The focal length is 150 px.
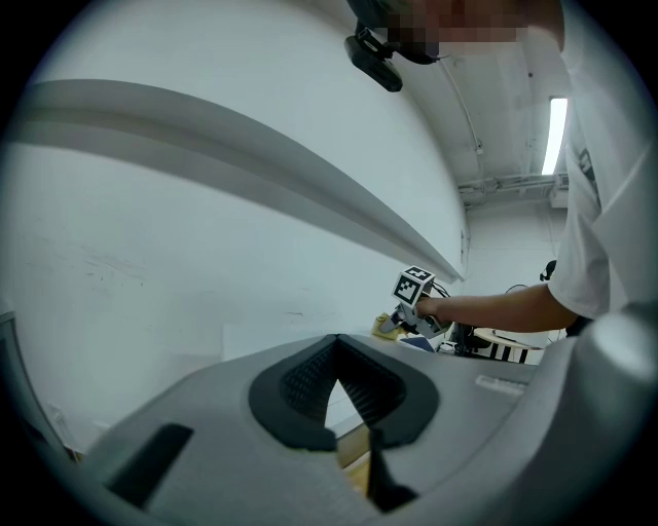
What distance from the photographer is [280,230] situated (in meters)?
0.506

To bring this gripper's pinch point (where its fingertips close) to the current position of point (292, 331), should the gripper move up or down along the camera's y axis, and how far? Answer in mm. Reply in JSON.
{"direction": "down", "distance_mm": 208}

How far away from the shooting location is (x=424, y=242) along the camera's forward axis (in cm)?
96.4

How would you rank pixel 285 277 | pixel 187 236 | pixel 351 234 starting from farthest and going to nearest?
pixel 351 234, pixel 285 277, pixel 187 236

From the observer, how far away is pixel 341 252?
674 millimetres

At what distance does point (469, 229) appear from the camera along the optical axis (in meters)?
2.421

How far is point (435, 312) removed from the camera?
30.8 cm

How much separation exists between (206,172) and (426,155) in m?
1.386

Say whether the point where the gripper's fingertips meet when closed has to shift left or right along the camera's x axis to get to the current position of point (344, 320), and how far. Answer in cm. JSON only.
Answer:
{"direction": "right", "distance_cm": 5.6}

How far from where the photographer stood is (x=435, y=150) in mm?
1147

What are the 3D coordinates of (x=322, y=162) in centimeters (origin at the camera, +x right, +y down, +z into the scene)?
(-2.9, -31.7, 44.8)

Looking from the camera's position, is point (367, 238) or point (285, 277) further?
point (367, 238)

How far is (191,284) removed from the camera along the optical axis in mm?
349

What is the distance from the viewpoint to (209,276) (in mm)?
380

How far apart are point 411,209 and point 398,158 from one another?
0.916 feet

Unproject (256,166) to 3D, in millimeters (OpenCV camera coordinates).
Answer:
(-249, -315, 441)

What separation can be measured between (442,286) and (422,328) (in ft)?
5.875

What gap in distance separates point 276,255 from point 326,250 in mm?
207

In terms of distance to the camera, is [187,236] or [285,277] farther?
[285,277]

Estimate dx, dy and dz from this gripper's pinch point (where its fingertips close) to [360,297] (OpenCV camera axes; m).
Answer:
(0.137, 0.127, 0.646)

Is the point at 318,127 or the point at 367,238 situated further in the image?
the point at 367,238

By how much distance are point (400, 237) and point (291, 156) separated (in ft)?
2.665

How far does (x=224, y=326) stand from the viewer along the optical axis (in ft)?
1.316

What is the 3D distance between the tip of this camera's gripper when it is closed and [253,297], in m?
0.437

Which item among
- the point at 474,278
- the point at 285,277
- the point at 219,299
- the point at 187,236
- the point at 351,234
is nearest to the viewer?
the point at 187,236

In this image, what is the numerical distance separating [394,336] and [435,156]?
5.318 ft

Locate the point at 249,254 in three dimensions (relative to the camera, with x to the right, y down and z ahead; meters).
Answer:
(-0.254, -0.022, 0.448)
